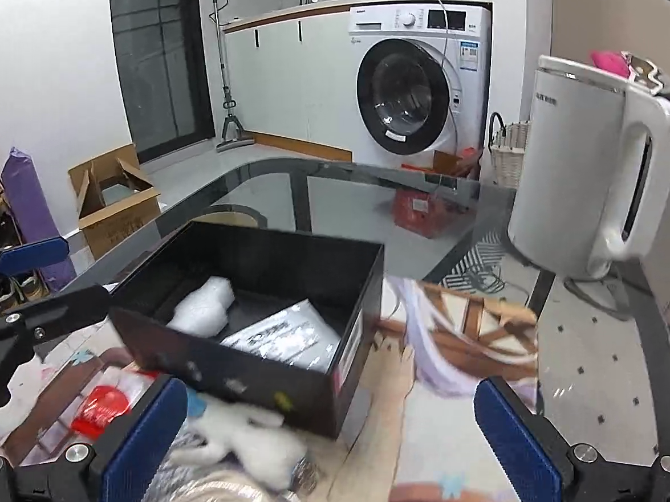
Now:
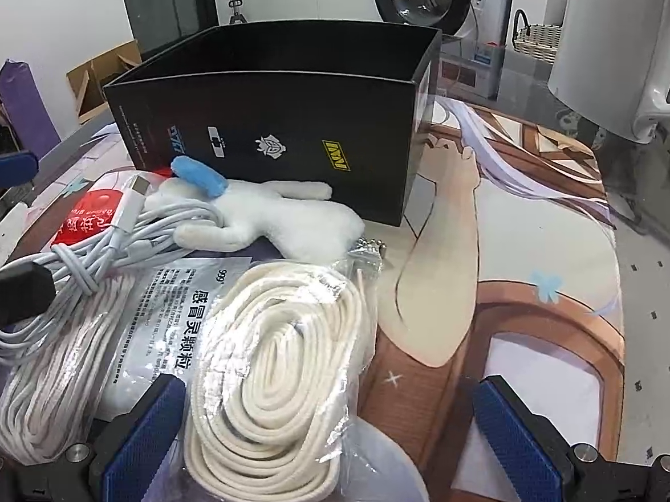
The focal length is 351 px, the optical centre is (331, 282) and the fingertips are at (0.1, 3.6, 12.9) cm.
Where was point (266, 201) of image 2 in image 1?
[234, 427]
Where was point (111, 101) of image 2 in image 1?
[111, 318]
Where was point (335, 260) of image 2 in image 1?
[281, 481]
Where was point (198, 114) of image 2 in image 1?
[179, 351]
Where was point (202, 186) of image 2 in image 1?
[186, 409]
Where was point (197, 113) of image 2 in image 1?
[178, 350]
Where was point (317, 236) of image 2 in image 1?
[269, 462]
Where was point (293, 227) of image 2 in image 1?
[252, 451]
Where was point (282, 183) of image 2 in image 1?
[249, 407]
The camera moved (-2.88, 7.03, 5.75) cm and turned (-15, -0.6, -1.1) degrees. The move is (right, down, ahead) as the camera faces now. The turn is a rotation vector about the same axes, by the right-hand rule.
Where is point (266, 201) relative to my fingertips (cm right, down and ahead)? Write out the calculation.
In image 1: (234, 427)
Lens distortion: too large to triangulate
Depth ≈ 15.4 cm
Right of the camera = (x - centre x) × depth / focal length = (266 - 331) × 15.4 / 351 = -2.9 cm
Down from the camera = (y - centre y) × depth / focal length = (201 - 282) × 15.4 / 351 = -3.6 cm
From the fingertips = (right, down, depth) - fingertips = (-2.9, -3.6, 15.4) - (0.1, 3.6, 12.9) = (-3.0, -7.2, 2.5) cm
Would the fingertips close on that exact spot? no
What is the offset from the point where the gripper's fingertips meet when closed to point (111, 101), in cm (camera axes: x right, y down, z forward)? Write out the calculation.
In image 1: (111, 318)
Lens distortion: too large to triangulate
Depth ≈ 15.5 cm
Right of the camera ≈ -12.9 cm
Down from the camera ≈ -10.6 cm
From the fingertips = (right, down, depth) - fingertips = (-12.9, -10.6, 15.5) - (0.1, 3.6, 12.9) = (-13.0, -14.2, 2.6) cm
Would the fingertips close on that exact spot? no
